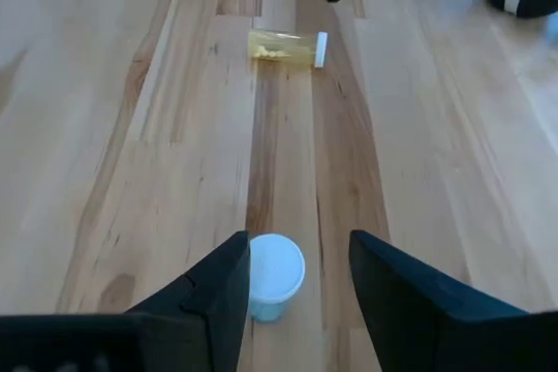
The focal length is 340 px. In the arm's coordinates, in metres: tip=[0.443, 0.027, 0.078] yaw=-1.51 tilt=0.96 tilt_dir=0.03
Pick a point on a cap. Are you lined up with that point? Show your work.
Cap: at (274, 271)
Where the gripper would land if it went straight down: (298, 269)
Error right in the image ≈ -0.010 m
Error up in the image ≈ -0.001 m
Image right, in the arm's axes = (cos(yaw), sin(yaw)) = (cos(-1.51), sin(-1.51)) = (0.061, -0.998)
Image up, in the arm's axes = (-sin(yaw), cos(yaw)) = (0.998, 0.061)
Move = error right * image right + error up * image up = -0.010 * (0.061, -0.998) + (-0.001) * (0.998, 0.061) = (-0.002, 0.010) m
New position = tip + move = (0.443, 0.027) + (-0.002, 0.010) = (0.441, 0.037) m
Length of the move = sqrt((-0.002)^2 + 0.010^2) = 0.010 m
Lined up (within 0.02 m)? 0.010 < 0.02, so yes
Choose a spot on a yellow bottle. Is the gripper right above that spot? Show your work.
Yellow bottle: at (287, 47)
Where the gripper would land if it went straight down: (298, 269)
Error right in the image ≈ 0.004 m
Error up in the image ≈ 0.209 m
Image right, in the arm's axes = (cos(yaw), sin(yaw)) = (cos(-1.51), sin(-1.51)) = (0.061, -0.998)
Image up, in the arm's axes = (-sin(yaw), cos(yaw)) = (0.998, 0.061)
Move = error right * image right + error up * image up = 0.004 * (0.061, -0.998) + 0.209 * (0.998, 0.061) = (0.209, 0.009) m
New position = tip + move = (0.443, 0.027) + (0.209, 0.009) = (0.652, 0.036) m
Length of the move = sqrt(0.209^2 + 0.009^2) = 0.209 m
Lined up (within 0.02 m)? 0.209 >= 0.02, so no
